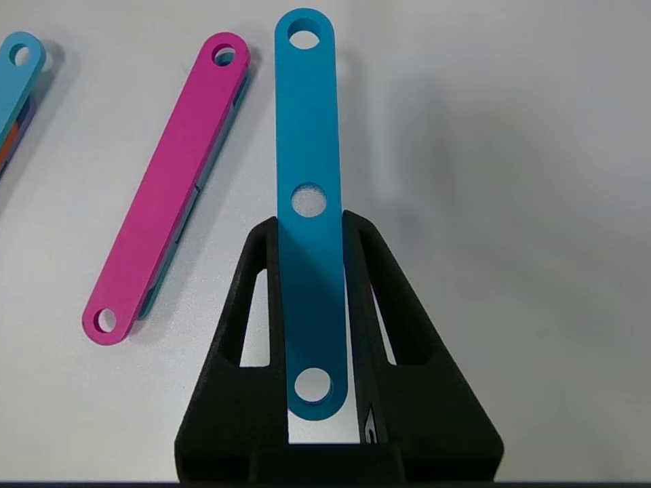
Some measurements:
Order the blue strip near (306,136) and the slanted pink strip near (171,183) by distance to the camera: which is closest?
blue strip

